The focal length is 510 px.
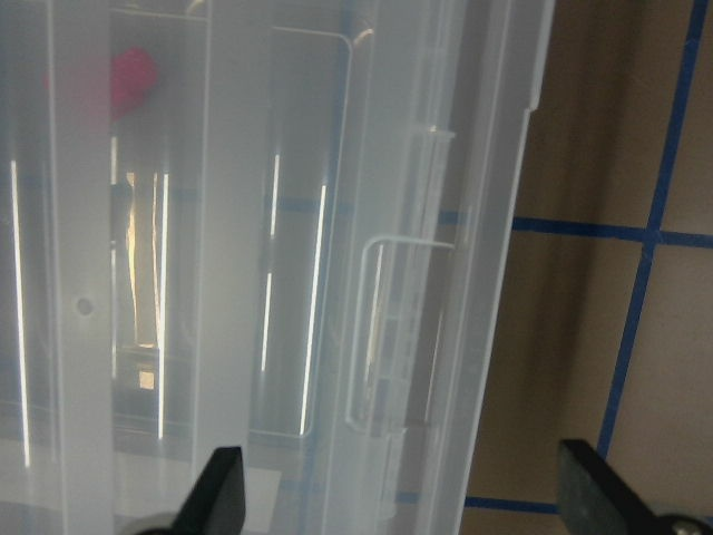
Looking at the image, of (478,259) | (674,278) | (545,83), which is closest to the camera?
(478,259)

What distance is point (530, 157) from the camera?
369 millimetres

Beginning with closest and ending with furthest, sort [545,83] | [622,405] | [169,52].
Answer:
1. [169,52]
2. [545,83]
3. [622,405]

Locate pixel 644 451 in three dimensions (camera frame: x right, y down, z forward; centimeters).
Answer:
(23.1, 15.4, 42.1)

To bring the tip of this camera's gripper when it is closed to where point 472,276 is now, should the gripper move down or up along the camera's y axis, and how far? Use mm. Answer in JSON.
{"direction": "up", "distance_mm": 55}

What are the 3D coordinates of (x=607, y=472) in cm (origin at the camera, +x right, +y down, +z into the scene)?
(5.9, 5.0, 12.4)

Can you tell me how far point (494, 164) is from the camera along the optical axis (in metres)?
0.194

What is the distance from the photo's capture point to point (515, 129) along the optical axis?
19.0cm

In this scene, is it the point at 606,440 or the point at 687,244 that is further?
the point at 606,440

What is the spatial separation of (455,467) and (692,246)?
0.906ft

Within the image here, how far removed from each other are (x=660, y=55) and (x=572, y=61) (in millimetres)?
60

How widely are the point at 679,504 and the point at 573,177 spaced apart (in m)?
0.295

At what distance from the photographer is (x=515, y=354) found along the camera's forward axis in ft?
1.323

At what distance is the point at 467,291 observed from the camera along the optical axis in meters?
0.207

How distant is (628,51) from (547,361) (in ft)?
0.760

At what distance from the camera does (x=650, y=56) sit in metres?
0.352

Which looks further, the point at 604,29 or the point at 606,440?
the point at 606,440

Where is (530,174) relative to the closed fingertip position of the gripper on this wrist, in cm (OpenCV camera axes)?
(11.0, -12.5, 21.2)

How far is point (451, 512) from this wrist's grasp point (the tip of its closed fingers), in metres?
0.093

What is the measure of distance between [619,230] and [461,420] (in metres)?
0.236

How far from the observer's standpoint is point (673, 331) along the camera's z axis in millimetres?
397

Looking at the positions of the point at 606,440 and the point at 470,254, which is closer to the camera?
the point at 470,254

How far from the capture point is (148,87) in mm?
338

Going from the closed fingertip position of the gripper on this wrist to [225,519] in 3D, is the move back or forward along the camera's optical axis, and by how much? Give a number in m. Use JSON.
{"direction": "back", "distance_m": 0.033}

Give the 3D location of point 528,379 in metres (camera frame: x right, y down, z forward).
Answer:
(0.131, 0.091, 0.408)

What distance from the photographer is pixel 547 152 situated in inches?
14.49

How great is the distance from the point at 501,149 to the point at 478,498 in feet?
1.126
